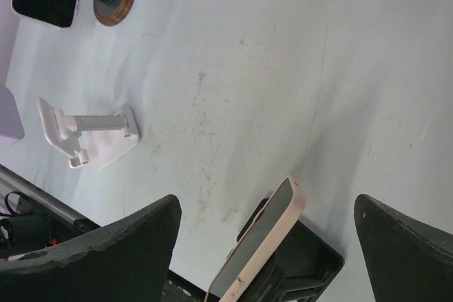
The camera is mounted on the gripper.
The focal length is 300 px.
[request] Name the object, the beige case near <295, 208> or the black stand near <301, 268>, that is farther from the gripper's fingertips.
[reply] black stand
[request] The black stand near <301, 268> is where the white phone stand near <113, 137> needs to go. Does it have to move closer to the camera or farther from the camera?
[reply] closer
[request] Is the white phone stand near <113, 137> situated to the left of the gripper? (yes/no)
[reply] Yes
